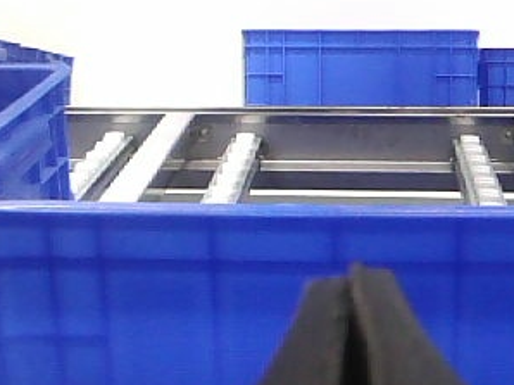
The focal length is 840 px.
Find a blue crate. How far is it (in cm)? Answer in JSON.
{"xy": [292, 66], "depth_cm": 133.3}
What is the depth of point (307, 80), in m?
1.335
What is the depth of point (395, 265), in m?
0.463
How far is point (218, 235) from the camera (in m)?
0.463
